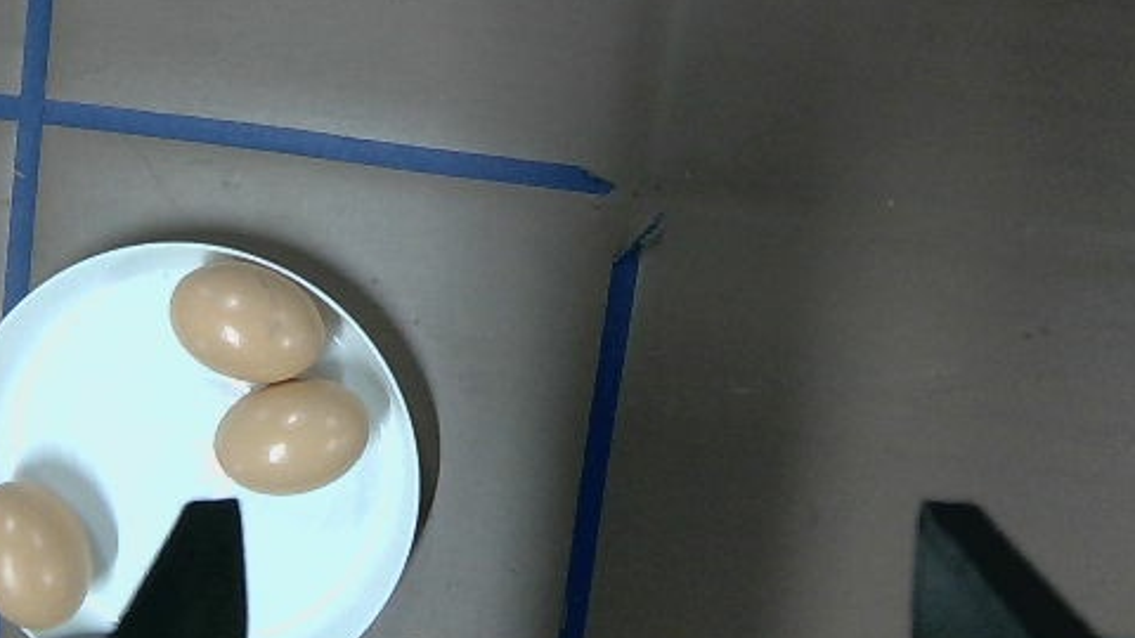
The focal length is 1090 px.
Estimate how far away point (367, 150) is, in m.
0.421
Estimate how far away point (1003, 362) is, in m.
0.410
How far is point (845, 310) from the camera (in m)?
0.414
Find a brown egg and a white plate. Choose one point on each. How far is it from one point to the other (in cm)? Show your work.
Brown egg: pixel (240, 315), depth ≈ 39.8 cm
White plate: pixel (88, 400), depth ≈ 43.6 cm
Difference in the image plane ≈ 7.9 cm
Depth difference = 43.6 - 39.8 = 3.8 cm
Total distance = √(difference in the image plane² + depth difference²) = √(7.9² + 3.8²) = 8.8 cm
